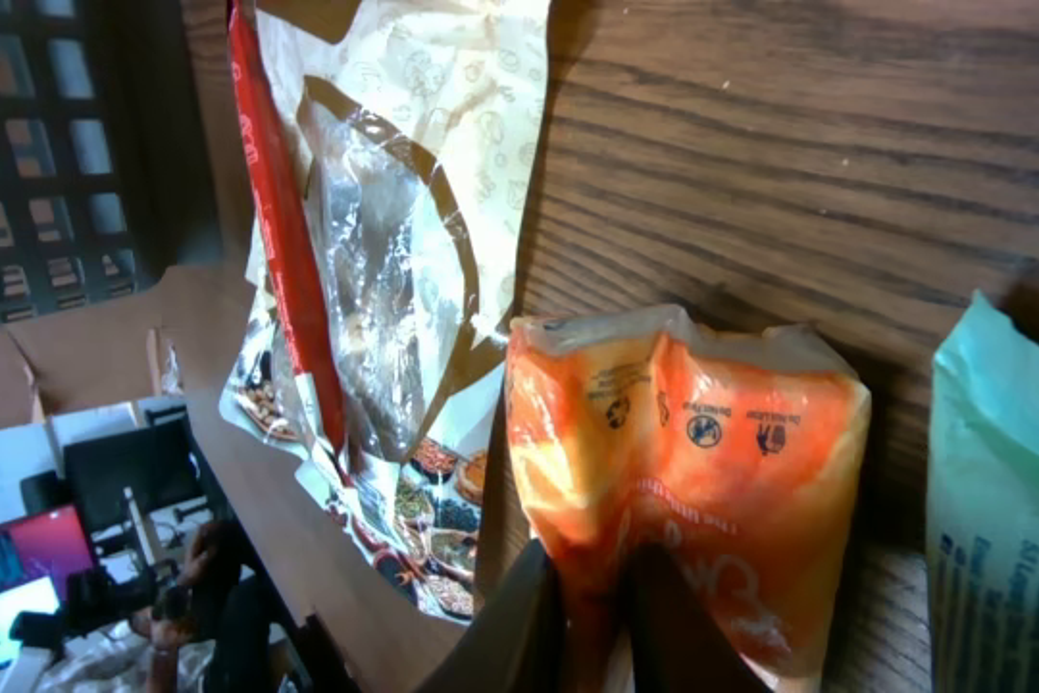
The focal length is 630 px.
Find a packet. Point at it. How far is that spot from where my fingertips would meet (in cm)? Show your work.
Where the fingertips would meet: pixel (601, 573), depth ≈ 9.5 cm
Packet: pixel (687, 430), depth ≈ 8.7 cm
Ahead = object depth − fingertip depth = 8.7 − 9.5 = -0.8 cm
Right of the fingertips ≈ 1.2 cm
Down from the fingertips ≈ -2.3 cm
Total distance = √(ahead² + right² + down²) = √((-0.8)² + 1.2² + (-2.3)²) = 2.7 cm
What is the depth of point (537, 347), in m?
0.082
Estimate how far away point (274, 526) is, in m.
0.462
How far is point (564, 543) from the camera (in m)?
0.082
